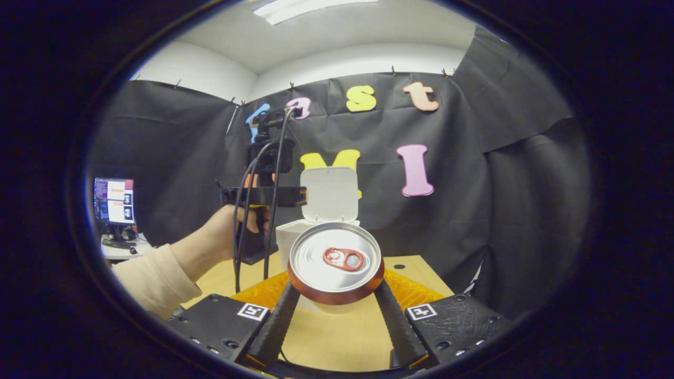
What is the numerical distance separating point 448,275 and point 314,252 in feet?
3.322

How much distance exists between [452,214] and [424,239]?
0.215m

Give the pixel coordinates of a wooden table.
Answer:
(337, 331)

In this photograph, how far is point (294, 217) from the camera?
0.966 m

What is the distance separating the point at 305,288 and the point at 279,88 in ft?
5.609

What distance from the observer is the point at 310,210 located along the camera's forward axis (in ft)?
1.857

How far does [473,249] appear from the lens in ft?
2.197

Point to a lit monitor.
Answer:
[115, 200]

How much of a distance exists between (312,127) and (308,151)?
19.9cm

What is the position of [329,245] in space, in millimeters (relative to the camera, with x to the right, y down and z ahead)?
(-6, 39, 110)

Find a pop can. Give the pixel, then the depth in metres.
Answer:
(336,261), 0.100 metres

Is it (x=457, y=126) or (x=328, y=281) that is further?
(x=457, y=126)

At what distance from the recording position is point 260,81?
4.566 ft

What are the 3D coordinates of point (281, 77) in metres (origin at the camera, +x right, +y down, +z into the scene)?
(-0.603, -1.425, 1.284)

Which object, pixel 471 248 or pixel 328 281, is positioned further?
pixel 471 248

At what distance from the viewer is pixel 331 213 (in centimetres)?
55.2

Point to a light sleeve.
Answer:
(150, 279)

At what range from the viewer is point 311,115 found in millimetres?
1005

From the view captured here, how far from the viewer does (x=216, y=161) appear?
103.8cm

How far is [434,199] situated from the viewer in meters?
0.768

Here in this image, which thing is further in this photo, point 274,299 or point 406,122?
point 406,122
